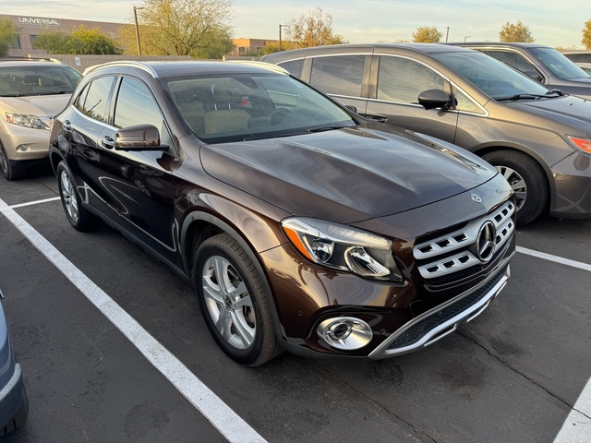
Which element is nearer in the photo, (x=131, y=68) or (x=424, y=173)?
(x=424, y=173)

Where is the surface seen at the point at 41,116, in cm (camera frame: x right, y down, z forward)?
(-363, -149, 646)

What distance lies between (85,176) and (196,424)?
2.66m

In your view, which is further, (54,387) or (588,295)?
(588,295)

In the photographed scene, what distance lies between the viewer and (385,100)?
5289mm

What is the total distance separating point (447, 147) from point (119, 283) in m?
2.72

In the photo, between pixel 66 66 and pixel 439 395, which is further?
pixel 66 66

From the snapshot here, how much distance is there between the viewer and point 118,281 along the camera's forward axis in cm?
368

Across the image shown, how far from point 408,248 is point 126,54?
1635 inches

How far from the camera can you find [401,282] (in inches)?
81.4

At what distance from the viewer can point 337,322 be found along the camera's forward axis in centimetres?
207

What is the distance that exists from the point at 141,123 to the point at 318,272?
191cm

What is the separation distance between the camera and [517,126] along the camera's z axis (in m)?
4.34

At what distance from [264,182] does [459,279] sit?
1.09 metres

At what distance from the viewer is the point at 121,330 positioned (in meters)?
3.02

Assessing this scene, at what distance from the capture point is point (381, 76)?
5336 mm

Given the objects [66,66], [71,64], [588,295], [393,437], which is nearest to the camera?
[393,437]

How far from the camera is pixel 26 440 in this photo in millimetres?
2168

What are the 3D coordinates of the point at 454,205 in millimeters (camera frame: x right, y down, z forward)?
(808, -82, 2297)

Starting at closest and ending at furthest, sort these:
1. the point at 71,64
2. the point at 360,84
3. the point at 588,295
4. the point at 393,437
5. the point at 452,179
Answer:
1. the point at 393,437
2. the point at 452,179
3. the point at 588,295
4. the point at 360,84
5. the point at 71,64

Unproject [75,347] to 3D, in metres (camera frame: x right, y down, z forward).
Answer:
(-1.39, 0.79, 2.85)

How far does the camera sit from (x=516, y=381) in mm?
2486

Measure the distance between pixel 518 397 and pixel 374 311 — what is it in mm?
1014
